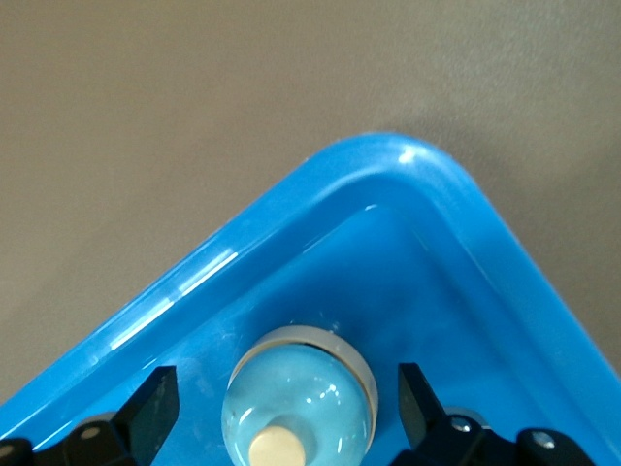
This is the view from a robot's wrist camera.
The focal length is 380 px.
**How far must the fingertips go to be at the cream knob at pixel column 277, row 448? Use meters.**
~0.038m

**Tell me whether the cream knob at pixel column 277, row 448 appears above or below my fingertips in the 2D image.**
below

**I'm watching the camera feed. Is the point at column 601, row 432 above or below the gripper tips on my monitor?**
below

